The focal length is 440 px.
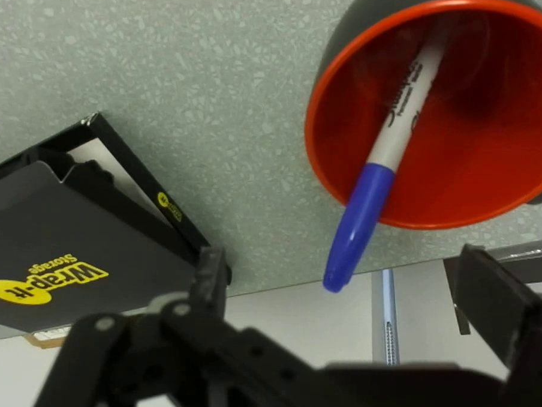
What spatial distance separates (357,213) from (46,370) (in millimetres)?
952

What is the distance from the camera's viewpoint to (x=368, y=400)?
8.6 centimetres

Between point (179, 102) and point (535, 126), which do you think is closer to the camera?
point (535, 126)

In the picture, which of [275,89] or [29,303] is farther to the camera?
[29,303]

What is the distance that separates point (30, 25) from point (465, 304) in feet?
0.85

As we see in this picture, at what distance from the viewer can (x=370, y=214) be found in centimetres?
16.6

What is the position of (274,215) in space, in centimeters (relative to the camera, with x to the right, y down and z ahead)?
(0.3, 0.9, 31.3)

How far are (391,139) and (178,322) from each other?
10.5cm

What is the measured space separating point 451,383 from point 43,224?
0.834 feet

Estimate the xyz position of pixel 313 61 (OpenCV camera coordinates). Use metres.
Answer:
(0.022, -0.074, 0.232)

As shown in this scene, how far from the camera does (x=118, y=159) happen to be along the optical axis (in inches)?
11.18

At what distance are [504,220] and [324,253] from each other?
0.396 ft

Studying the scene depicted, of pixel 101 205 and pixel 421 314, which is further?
pixel 421 314

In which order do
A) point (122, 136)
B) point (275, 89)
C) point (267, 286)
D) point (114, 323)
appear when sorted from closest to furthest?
point (114, 323)
point (275, 89)
point (122, 136)
point (267, 286)

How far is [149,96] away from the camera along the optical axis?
0.26 meters

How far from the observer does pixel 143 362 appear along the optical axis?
11.0cm

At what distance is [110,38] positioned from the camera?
0.24 metres

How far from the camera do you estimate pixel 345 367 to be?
0.10 meters

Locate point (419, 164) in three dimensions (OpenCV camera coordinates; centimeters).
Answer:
(6.8, -1.8, 20.6)

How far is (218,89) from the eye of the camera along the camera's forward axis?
25.1 centimetres

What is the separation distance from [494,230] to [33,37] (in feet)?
1.00

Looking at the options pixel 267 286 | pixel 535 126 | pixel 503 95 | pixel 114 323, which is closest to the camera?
pixel 114 323

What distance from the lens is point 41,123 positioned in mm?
288
